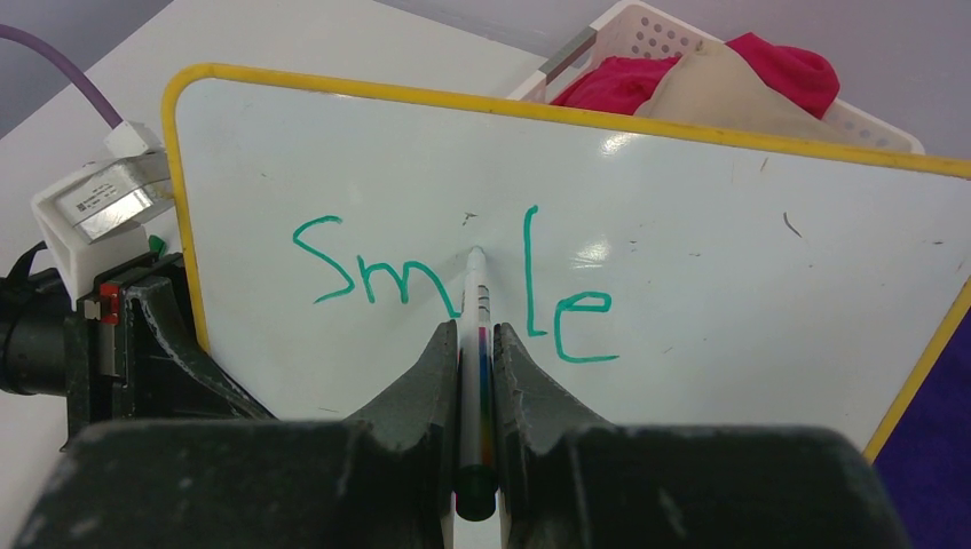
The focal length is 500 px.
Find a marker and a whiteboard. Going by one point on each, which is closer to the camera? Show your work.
Marker: at (476, 480), depth ≈ 9.2 cm
Whiteboard: at (733, 292), depth ≈ 20.9 cm
Compare the depths: 9.2 < 20.9
Closer to the camera: marker
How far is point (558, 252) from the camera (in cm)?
21.3
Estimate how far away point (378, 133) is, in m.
0.202
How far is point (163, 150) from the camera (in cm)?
24.5
